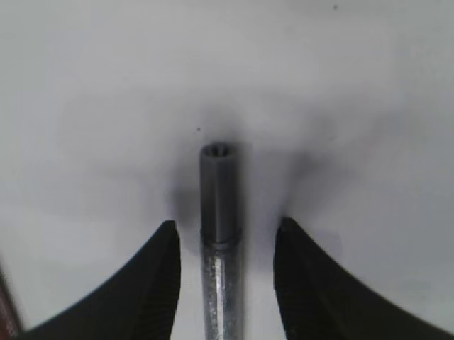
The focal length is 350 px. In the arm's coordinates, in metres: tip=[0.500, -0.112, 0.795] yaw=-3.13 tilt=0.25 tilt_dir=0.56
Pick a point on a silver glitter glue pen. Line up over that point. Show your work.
Silver glitter glue pen: at (221, 221)
Going straight down, the gripper lands at: (225, 229)
Gap right in the picture ≈ 0.000 m
Gap up in the picture ≈ 0.011 m
Picture right, in the arm's axes = (cos(yaw), sin(yaw)) = (cos(-3.13), sin(-3.13)) = (-1.000, -0.012)
Picture up, in the arm's axes = (-sin(yaw), cos(yaw)) = (0.012, -1.000)
Move = gap right × picture right + gap up × picture up = 0.000 × (-1.000, -0.012) + 0.011 × (0.012, -1.000) = (0.000, -0.011) m
New position = tip + move = (0.500, -0.112) + (0.000, -0.011) = (0.500, -0.123) m
Length of the move = √(0.000² + (-0.011)²) = 0.011 m
Already lined up (within 0.02 m)? 0.011 < 0.02, so yes
